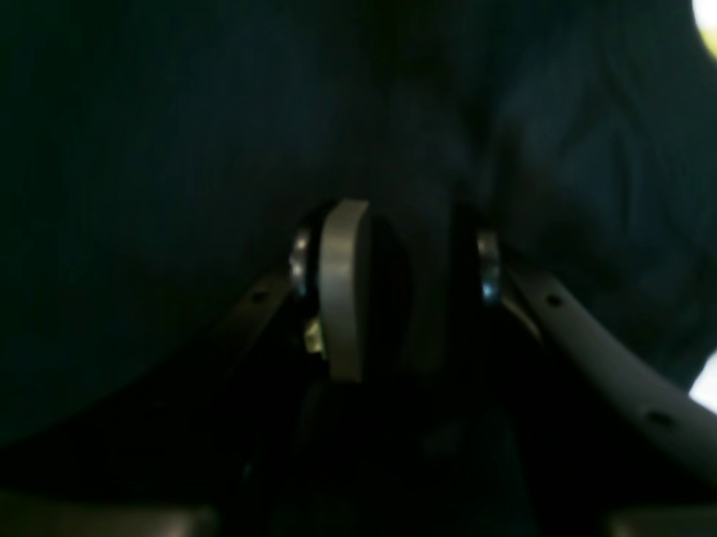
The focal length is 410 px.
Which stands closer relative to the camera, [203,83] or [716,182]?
[716,182]

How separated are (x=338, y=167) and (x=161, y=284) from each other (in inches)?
2.53

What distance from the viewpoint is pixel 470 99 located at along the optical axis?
10.4cm

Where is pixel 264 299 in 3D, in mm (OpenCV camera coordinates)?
(-19, 6, 88)

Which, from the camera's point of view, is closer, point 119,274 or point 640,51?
point 640,51

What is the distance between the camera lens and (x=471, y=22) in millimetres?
101

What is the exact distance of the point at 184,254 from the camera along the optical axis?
0.127 metres

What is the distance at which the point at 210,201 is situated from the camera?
124 mm

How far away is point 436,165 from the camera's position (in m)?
0.108

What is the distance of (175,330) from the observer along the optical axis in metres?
0.132

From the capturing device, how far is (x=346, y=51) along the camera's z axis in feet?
0.359

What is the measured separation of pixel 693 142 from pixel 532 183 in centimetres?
4.1

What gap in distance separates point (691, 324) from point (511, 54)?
0.275 feet

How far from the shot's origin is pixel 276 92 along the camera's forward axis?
0.115m

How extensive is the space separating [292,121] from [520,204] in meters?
0.066

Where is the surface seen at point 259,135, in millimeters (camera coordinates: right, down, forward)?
(-27, -37, 118)

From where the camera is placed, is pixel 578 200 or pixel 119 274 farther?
pixel 119 274

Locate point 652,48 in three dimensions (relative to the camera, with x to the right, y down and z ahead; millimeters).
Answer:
(73, -55, 93)

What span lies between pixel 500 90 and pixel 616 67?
2.9 centimetres

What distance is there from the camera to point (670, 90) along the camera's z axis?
93mm

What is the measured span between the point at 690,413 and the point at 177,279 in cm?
12.7
